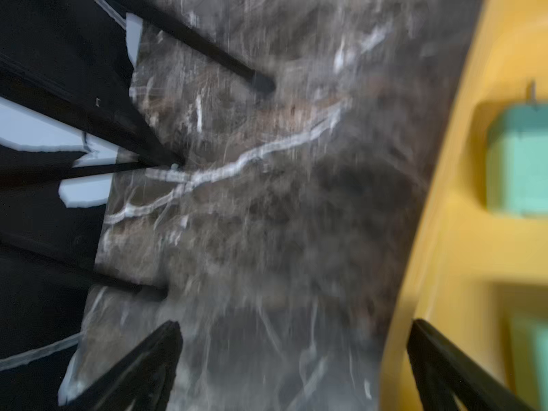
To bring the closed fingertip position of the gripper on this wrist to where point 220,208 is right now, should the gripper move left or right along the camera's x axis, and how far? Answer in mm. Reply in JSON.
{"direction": "left", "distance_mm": 54}

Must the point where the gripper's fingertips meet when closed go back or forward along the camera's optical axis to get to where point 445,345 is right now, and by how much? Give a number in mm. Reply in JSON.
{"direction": "back", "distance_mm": 23}

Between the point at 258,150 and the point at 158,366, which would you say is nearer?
the point at 158,366

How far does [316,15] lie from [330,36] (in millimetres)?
29

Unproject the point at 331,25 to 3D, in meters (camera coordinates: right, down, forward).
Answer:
(0.050, -0.147, 0.194)

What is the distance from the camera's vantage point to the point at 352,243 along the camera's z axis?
15.1cm

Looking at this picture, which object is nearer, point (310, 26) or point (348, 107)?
point (348, 107)

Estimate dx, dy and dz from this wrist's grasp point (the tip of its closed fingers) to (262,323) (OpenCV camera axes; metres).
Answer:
(-0.015, 0.031, 0.074)

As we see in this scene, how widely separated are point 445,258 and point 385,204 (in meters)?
0.04

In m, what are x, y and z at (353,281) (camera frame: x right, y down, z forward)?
(0.052, 0.046, 0.146)

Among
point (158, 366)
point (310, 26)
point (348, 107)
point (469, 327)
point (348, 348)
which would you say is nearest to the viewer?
point (158, 366)

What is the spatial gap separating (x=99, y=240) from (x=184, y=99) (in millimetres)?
178

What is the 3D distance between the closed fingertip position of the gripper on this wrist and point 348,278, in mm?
67

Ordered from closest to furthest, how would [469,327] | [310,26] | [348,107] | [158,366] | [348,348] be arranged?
[158,366], [469,327], [348,348], [348,107], [310,26]

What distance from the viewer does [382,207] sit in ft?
0.48

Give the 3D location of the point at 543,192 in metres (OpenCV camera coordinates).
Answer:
(0.119, -0.005, 0.092)

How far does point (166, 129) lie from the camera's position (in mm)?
266

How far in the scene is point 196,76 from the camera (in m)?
0.26

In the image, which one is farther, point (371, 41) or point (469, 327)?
point (371, 41)

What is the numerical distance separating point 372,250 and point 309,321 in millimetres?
62

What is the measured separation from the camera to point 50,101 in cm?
15.5

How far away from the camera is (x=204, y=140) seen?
0.24 metres

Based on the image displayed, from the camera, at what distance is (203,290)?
0.20m

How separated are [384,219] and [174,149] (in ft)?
0.71

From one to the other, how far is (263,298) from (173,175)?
15.2 cm

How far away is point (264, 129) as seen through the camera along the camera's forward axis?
205 millimetres

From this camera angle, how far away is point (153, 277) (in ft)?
0.75
